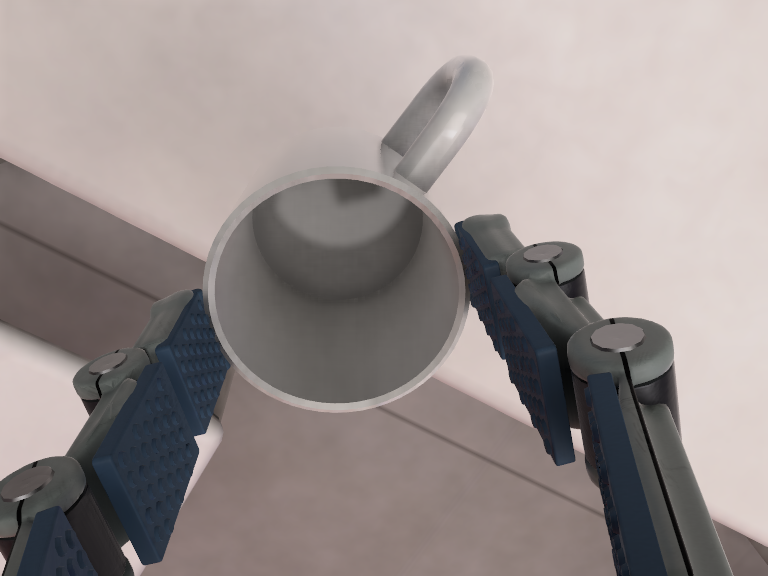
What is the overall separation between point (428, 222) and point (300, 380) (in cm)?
7.0

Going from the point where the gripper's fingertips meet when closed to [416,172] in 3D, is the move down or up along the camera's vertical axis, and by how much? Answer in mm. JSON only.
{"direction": "up", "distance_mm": 39}

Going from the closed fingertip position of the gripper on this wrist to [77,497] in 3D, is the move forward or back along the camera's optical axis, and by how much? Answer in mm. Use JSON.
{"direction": "back", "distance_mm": 57}

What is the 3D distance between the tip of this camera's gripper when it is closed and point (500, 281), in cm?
4.5

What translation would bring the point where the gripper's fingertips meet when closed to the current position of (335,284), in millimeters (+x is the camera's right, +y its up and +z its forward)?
(-7, 11, 87)

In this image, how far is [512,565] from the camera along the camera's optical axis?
55.61 inches

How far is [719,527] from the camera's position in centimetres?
140.9

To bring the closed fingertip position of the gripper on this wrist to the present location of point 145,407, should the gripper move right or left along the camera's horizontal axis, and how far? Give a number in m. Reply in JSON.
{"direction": "left", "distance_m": 0.035}

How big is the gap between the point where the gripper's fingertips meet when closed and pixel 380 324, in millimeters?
65

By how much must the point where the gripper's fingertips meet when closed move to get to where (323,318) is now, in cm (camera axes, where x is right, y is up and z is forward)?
(-1.0, -0.1, 7.4)

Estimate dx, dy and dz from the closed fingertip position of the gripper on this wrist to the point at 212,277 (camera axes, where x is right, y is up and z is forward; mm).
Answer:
(-33, 12, 10)

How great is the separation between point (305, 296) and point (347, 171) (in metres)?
0.092

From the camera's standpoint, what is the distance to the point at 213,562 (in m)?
1.362

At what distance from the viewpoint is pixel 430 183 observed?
7.24 inches

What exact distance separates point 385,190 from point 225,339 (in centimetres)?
8.6

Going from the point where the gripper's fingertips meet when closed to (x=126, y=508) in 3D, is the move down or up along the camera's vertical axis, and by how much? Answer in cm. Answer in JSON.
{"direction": "down", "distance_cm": 2.8}

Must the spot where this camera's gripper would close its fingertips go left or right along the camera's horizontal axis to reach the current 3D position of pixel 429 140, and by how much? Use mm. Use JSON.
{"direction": "right", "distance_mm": 22}

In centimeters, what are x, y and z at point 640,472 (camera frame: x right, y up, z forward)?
(3.1, -2.2, 8.4)

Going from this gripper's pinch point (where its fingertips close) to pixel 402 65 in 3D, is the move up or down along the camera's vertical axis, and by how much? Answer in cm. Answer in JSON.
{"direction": "up", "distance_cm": 11.3}

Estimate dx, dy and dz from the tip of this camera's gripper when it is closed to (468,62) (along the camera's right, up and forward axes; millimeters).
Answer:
(33, 69, 16)
